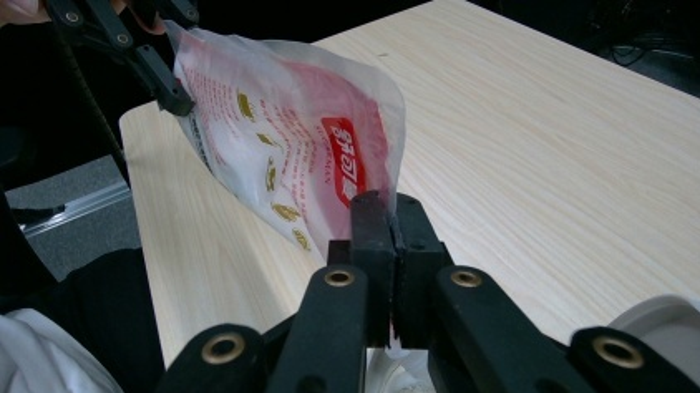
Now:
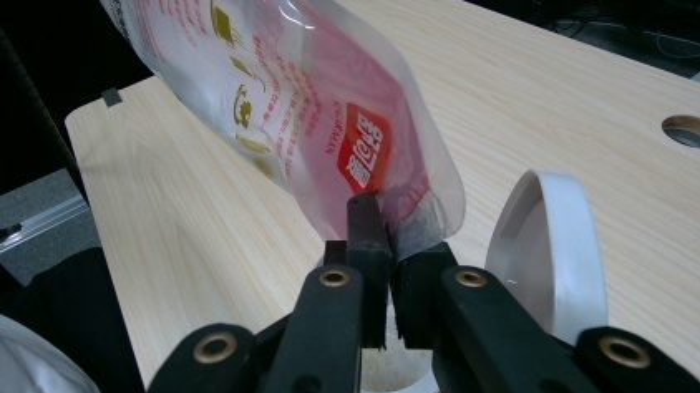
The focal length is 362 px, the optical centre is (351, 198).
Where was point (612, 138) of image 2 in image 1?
[699, 198]
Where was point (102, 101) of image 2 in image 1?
[155, 104]
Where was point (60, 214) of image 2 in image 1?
[101, 199]
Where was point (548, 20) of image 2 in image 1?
[605, 45]
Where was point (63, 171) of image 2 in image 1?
[108, 158]
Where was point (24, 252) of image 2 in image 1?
[65, 233]
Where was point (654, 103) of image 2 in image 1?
out of view
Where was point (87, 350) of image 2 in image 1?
[117, 356]
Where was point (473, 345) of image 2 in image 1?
on the gripper
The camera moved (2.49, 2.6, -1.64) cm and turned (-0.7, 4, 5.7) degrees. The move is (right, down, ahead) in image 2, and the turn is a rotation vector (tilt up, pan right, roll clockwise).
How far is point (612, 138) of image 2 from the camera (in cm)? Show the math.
In image 1: (699, 198)
Lens distortion: small
Without the rotation = (699, 198) rotated by (0.7, -4, -5.7) degrees = (652, 162)
Parallax in x = 652 - 612 = 40 px
Pixels from centre = 652 - 351 = 301 px
Depth = (focal length · move right - pixels from centre · move ahead) / parallax = (362 · 2.49 - 301 · (-1.64)) / 40 = (901.38 - (-493.64)) / 40 = 1395.02 / 40 = 34.9 cm
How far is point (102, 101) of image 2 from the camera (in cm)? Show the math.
In image 1: (155, 104)
Lens distortion: small
Without the rotation = (155, 104) rotated by (0.7, -4, -5.7) degrees = (111, 117)
Parallax in y = 117 - 101 = 16 px
Pixels from centre = 117 - 198 = -81 px
Depth = (focal length · move down - pixels from centre · move ahead) / parallax = (362 · 2.6 - (-81) · (-1.64)) / 16 = (941.2 - 132.84) / 16 = 808.36 / 16 = 50.5 cm
